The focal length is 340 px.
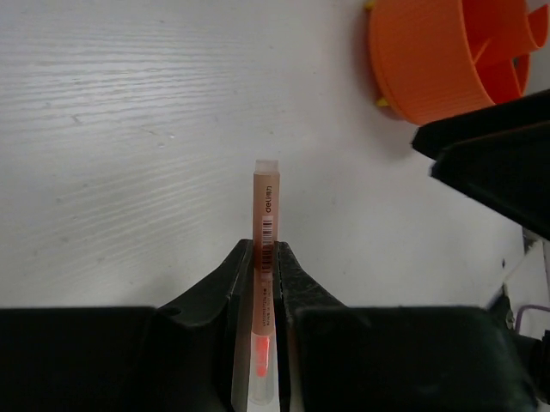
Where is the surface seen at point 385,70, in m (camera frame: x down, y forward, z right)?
(-0.120, 0.286, 0.093)

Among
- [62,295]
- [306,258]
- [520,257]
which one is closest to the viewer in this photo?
[62,295]

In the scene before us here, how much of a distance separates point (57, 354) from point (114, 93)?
18.4 cm

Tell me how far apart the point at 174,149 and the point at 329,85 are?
15.3 cm

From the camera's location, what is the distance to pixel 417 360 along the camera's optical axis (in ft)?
0.10

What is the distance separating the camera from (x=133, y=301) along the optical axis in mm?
189

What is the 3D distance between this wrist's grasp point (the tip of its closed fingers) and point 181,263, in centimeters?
7.9

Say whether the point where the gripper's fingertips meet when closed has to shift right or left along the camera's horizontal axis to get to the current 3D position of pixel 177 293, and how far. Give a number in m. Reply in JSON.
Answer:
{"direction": "left", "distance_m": 0.055}

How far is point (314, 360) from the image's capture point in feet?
0.10

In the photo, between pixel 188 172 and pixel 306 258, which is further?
pixel 306 258

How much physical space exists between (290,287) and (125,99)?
155mm

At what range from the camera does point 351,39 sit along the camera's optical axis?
0.30m

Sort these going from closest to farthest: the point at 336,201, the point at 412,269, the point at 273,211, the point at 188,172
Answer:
the point at 273,211, the point at 188,172, the point at 336,201, the point at 412,269

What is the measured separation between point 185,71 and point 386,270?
0.26 metres

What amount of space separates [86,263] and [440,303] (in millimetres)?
384

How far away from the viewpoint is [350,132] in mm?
302

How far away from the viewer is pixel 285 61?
0.842ft

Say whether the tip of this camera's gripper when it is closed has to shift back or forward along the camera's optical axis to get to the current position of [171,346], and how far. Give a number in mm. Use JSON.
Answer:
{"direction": "back", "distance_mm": 111}

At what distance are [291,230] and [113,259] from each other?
0.419ft

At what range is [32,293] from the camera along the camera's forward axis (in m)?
0.16

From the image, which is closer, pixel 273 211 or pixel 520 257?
pixel 273 211

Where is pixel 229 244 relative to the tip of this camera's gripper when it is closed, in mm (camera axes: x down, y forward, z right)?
(6, 77, -27)

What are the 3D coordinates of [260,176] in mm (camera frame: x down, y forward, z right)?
(-15, 143, -7)

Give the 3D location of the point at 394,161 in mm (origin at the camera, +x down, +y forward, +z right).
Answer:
(-50, 344, 119)

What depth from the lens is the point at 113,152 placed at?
0.18 meters

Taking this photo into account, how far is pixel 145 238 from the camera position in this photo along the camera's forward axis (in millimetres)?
193

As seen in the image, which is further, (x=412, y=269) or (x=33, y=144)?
(x=412, y=269)
